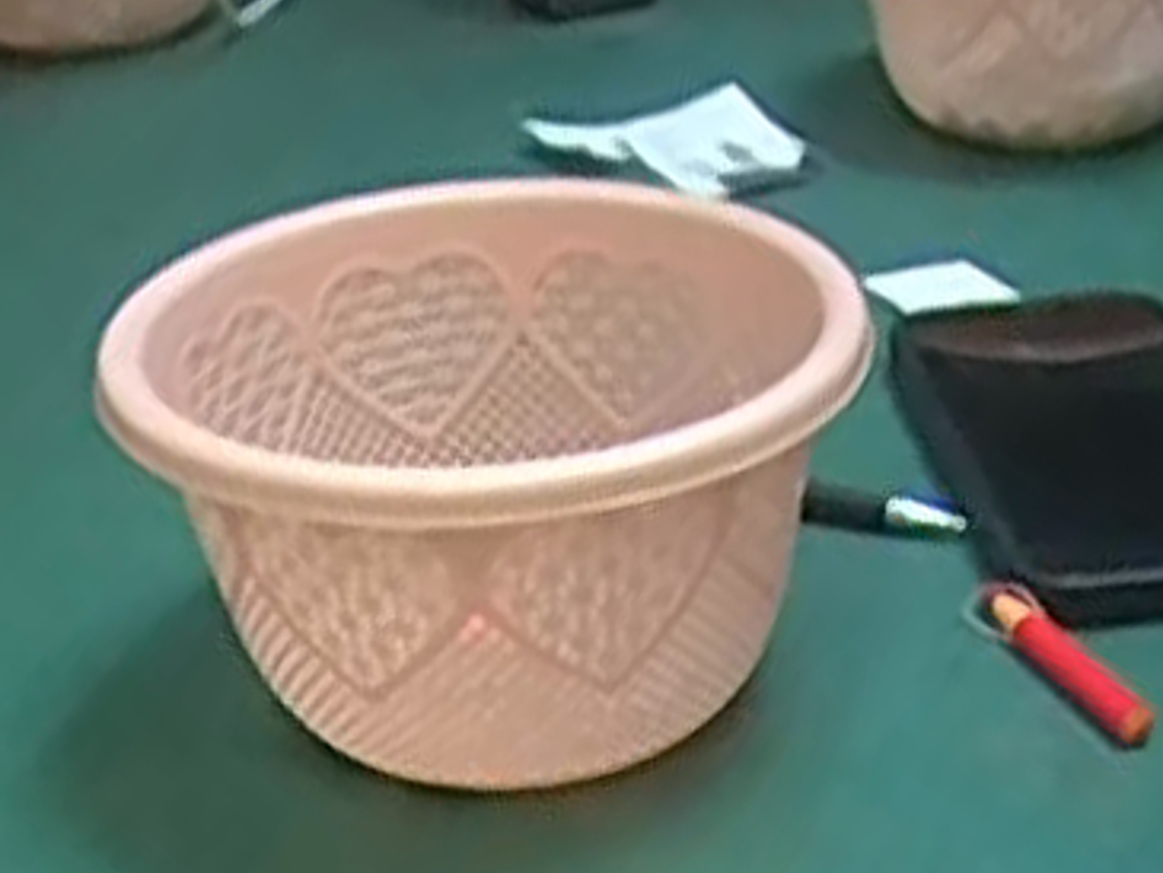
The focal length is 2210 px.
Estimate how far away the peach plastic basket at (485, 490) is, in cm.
46.1
